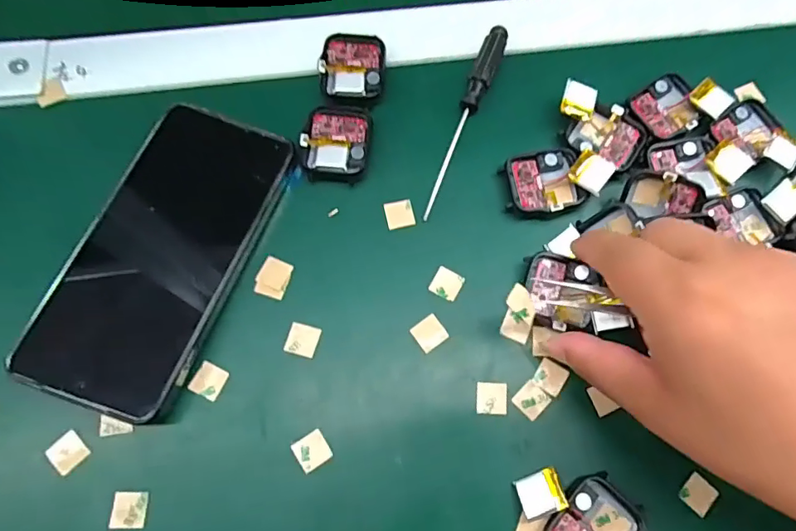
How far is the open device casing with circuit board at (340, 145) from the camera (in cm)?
29.7
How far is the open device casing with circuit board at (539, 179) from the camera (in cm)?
29.9
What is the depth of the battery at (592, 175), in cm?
29.0
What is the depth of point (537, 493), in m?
0.245
